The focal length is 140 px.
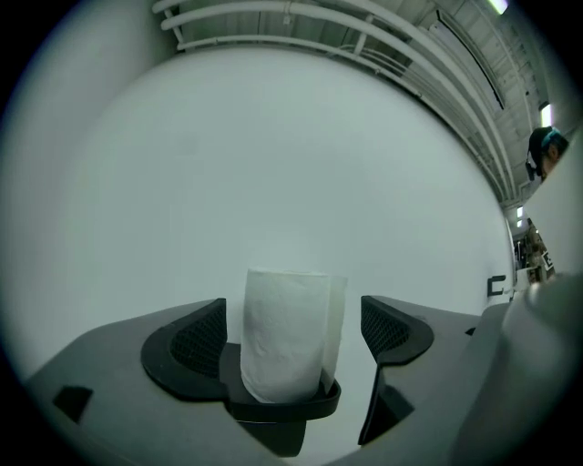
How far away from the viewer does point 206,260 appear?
0.141m

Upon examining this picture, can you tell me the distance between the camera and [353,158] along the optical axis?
0.220 meters

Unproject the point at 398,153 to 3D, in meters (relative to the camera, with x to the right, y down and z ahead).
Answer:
(0.253, -0.192, 0.255)

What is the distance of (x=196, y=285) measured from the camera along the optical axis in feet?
0.433

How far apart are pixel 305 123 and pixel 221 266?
0.934 ft

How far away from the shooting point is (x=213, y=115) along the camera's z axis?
0.199 metres

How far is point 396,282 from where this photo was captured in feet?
0.572

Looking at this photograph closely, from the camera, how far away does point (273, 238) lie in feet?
0.525

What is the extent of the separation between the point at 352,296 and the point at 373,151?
280 millimetres

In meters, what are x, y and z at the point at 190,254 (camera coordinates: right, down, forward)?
(-0.120, 0.025, 0.139)

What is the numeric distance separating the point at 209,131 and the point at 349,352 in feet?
1.320

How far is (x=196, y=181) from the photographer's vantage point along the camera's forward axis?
0.161 meters

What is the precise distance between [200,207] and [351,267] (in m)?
0.206

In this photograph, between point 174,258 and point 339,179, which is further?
point 339,179

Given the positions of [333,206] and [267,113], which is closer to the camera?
[333,206]

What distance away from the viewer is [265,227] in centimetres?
16.2

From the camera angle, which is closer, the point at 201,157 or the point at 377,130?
the point at 201,157
